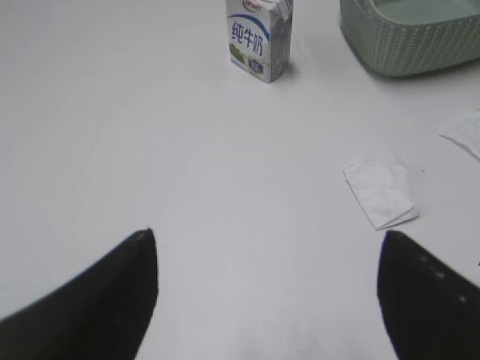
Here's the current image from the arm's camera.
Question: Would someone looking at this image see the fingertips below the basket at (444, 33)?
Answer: Yes.

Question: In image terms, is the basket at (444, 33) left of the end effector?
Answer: No.

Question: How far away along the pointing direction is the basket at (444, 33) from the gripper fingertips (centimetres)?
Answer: 30.8

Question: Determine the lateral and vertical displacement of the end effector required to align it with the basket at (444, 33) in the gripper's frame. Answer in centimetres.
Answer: right 17.9 / up 4.2

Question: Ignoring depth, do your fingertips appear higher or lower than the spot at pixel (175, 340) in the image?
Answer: Higher.

